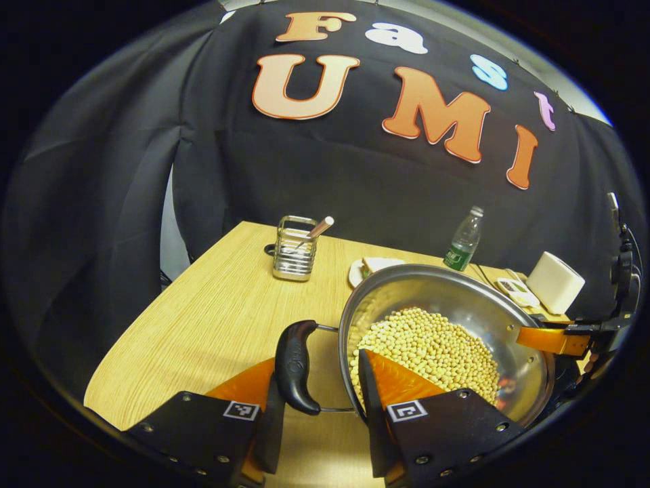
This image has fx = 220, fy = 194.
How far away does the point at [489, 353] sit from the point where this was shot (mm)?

The depth is 191 mm.

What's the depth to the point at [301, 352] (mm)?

The camera is 116 mm from the point at [301, 352].

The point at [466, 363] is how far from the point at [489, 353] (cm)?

About 5.6 cm apart.

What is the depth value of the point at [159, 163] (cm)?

Somewhere near 46.4 cm.

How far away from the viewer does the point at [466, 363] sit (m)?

Its depth is about 0.178 m.

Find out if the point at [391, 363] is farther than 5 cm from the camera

yep

